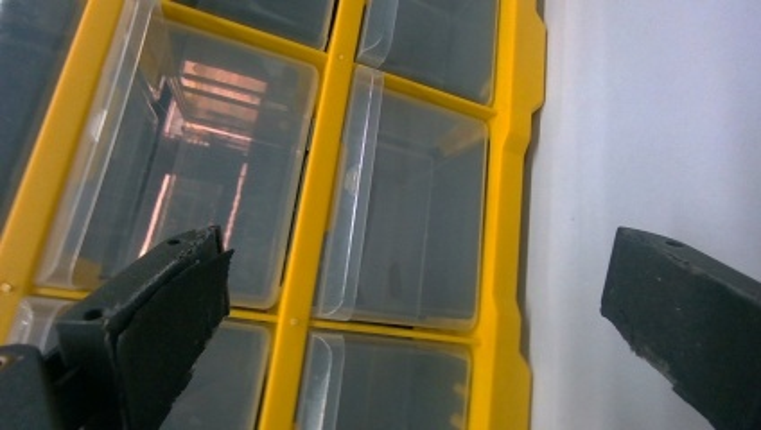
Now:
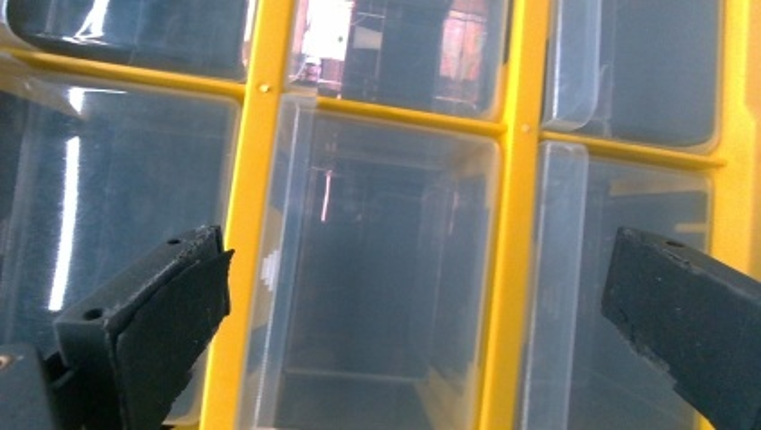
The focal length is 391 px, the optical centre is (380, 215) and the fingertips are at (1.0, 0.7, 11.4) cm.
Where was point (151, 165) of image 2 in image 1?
out of view
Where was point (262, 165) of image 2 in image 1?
out of view
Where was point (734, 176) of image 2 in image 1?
[484, 357]
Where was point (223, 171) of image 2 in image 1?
out of view
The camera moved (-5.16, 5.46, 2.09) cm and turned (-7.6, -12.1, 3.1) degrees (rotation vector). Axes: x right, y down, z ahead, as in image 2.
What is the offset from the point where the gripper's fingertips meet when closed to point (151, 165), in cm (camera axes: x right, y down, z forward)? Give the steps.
In image 1: out of view, so can't triangulate
Depth ≈ 13.8 cm
Right of the camera = (x - centre x) × depth / focal length = (151 - 380) × 13.8 / 391 = -8.1 cm
Down from the camera = (y - centre y) × depth / focal length = (165 - 215) × 13.8 / 391 = -1.8 cm
From the fingertips = (right, down, depth) - fingertips = (-8.1, -1.8, 13.8) - (1.0, 0.7, 11.4) = (-9.1, -2.5, 2.4) cm
Between the fingers? no
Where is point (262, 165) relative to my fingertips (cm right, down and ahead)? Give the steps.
In image 1: out of view, so can't triangulate
Depth ≈ 13.2 cm
Right of the camera = (x - centre x) × depth / focal length = (262 - 380) × 13.2 / 391 = -4.0 cm
Down from the camera = (y - centre y) × depth / focal length = (165 - 215) × 13.2 / 391 = -1.7 cm
From the fingertips = (right, down, depth) - fingertips = (-4.0, -1.7, 13.2) - (1.0, 0.7, 11.4) = (-5.0, -2.4, 1.8) cm
Between the fingers? no
